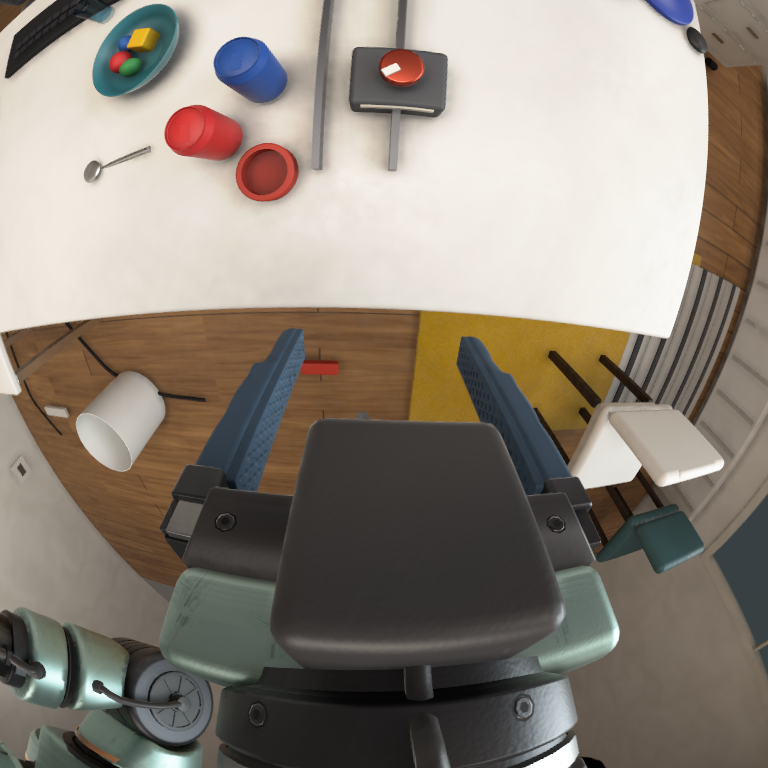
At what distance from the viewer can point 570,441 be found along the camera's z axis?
5.591 feet

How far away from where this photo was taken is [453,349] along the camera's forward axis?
4.398 ft

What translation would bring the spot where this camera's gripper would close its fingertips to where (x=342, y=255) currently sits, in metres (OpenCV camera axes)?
(-0.059, -0.165, 0.276)

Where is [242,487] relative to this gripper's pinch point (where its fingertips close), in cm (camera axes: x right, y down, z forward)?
(-3.8, 4.8, -8.6)

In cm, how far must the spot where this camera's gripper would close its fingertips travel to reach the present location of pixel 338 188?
34.0

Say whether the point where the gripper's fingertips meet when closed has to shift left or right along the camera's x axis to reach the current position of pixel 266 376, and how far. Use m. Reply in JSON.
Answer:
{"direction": "left", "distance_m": 0.044}

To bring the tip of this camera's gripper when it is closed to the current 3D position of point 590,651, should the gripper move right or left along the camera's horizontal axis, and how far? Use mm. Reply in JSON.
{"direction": "right", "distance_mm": 36}

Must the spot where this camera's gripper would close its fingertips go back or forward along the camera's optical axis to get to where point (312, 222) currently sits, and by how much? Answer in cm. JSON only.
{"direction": "forward", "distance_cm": 24.8}

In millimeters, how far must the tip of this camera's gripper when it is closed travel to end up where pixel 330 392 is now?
1314

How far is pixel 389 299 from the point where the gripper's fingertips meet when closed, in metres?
0.333

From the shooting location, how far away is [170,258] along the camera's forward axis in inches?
16.58

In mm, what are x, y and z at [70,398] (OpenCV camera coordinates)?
(-2020, 93, 1417)

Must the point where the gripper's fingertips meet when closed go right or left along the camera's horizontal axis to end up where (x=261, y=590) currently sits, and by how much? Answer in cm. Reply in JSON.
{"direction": "left", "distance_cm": 1.9}

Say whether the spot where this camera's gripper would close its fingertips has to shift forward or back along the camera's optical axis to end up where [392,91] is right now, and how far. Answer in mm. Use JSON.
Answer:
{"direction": "forward", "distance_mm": 115}

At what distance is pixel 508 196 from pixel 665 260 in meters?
0.367

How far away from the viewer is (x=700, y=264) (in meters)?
1.107

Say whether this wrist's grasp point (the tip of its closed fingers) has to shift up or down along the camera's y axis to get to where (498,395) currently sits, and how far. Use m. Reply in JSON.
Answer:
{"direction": "down", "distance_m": 0.024}

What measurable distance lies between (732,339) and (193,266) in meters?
2.889

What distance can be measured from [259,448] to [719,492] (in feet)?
9.391

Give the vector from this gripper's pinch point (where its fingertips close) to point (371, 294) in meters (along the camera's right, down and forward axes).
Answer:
(-0.018, -0.114, 0.310)
